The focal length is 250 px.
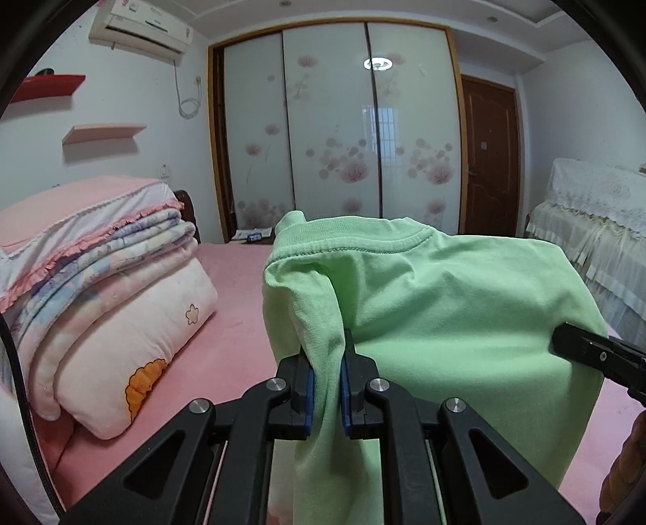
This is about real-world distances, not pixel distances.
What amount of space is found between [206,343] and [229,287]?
369 mm

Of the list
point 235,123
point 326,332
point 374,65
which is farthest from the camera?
point 235,123

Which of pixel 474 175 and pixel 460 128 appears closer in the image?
pixel 460 128

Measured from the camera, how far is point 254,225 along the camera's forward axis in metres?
2.118

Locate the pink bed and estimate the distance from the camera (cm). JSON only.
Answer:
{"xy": [226, 323], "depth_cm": 76.8}

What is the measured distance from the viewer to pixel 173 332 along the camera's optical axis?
0.561 meters

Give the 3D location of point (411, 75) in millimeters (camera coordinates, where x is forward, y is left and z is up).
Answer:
(1328, -669, 1502)

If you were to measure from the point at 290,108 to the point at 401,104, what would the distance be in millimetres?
855

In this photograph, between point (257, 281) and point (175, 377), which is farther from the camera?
point (257, 281)

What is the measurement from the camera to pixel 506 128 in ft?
5.948

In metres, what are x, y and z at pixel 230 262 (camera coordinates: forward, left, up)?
(1.268, 0.500, 0.063)

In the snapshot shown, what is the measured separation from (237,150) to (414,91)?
4.983ft

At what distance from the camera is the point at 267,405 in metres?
0.065

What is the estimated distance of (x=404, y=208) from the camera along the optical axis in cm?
184.0

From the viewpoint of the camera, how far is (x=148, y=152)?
1.119 meters

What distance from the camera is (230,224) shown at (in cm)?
213.1

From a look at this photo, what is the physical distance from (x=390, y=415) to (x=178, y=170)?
190.3 centimetres

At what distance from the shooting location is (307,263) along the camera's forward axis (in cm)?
10.4
